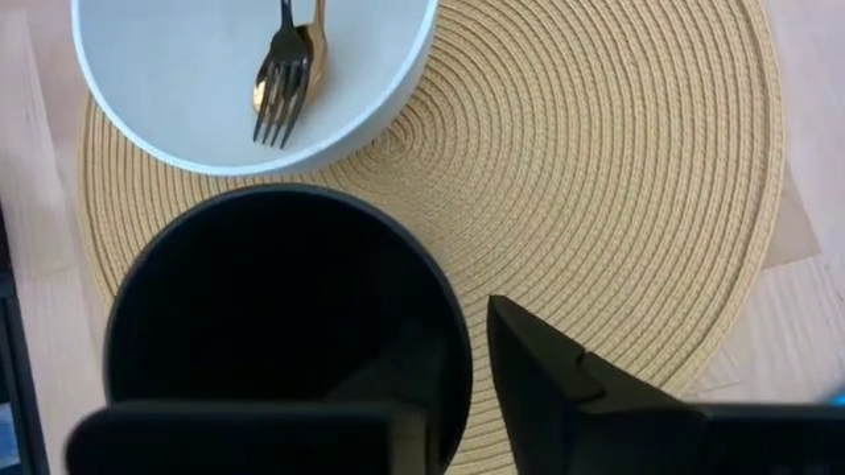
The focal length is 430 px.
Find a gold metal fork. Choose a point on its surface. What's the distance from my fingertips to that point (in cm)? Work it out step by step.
Where the fingertips would meet: pixel (466, 313), depth ~ 10.9 cm
Gold metal fork: pixel (279, 87), depth ~ 21.2 cm
Forward = object depth - fingertip depth = 21.2 - 10.9 = 10.3 cm
Right of the fingertips ~ -8.3 cm
Down from the fingertips ~ -9.4 cm
Distance = sqrt(forward**2 + right**2 + down**2) = sqrt(10.3**2 + (-8.3)**2 + (-9.4)**2) = 16.2 cm
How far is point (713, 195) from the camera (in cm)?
19.4
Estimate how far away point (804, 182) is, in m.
0.189
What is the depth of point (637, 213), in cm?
19.9
